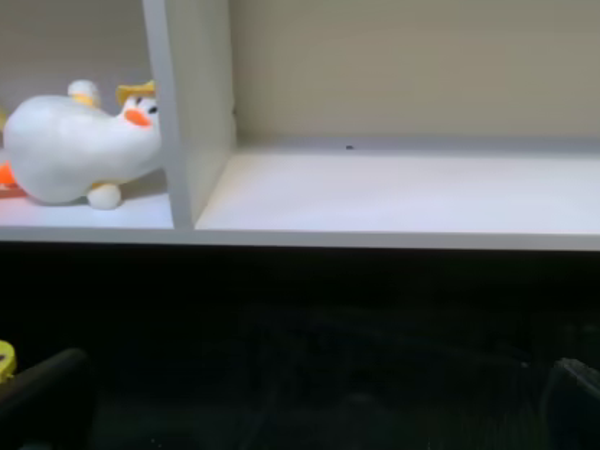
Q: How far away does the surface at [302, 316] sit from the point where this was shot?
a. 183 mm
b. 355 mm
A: b
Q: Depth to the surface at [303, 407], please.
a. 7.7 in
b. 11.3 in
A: b
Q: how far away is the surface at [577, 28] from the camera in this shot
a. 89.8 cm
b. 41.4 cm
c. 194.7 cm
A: b
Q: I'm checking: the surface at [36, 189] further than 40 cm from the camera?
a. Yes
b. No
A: b
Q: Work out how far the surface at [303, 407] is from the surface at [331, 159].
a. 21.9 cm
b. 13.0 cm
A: a
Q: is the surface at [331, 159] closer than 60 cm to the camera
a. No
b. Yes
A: b
